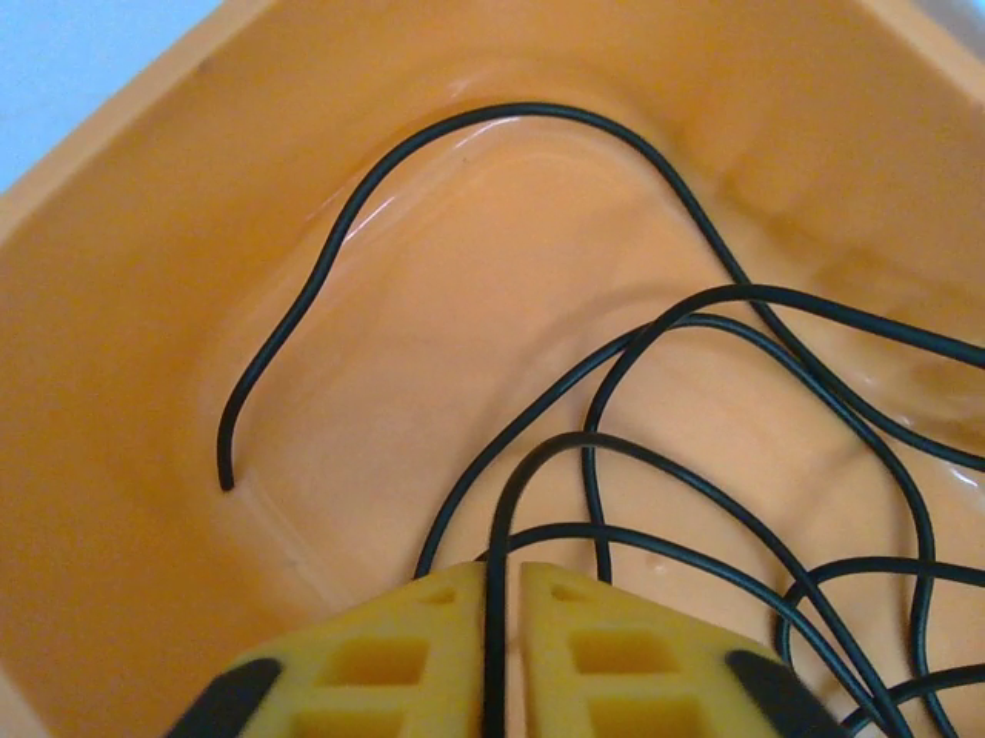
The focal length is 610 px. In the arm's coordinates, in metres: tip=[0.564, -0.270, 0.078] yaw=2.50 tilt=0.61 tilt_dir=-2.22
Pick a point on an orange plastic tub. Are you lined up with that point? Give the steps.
Orange plastic tub: at (822, 123)
Going straight down, the gripper lands at: (501, 555)
Error right in the picture ≈ 0.060 m
Error up in the picture ≈ 0.081 m
Picture right, in the arm's axes = (cos(yaw), sin(yaw)) = (cos(2.50), sin(2.50)) = (-0.801, 0.598)
Picture up, in the arm's axes = (-sin(yaw), cos(yaw)) = (-0.598, -0.801)
Move = error right × picture right + error up × picture up = 0.060 × (-0.801, 0.598) + 0.081 × (-0.598, -0.801) = (-0.096, -0.029) m
Goal = tip + move = (0.564, -0.270) + (-0.096, -0.029) = (0.468, -0.299) m
Distance to move = √((-0.096)² + (-0.029)²) = 0.100 m
Lined up (within 0.02 m)? 0.100 ≥ 0.02, so no
